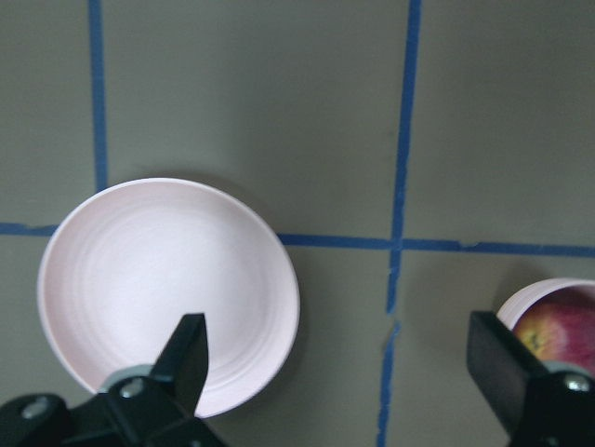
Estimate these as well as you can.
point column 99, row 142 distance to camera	34.3 cm.
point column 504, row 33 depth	34.4 cm.
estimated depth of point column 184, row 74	33.8 cm.
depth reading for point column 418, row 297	37.5 cm.
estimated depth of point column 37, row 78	33.3 cm.
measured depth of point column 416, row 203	36.2 cm.
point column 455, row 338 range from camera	38.3 cm.
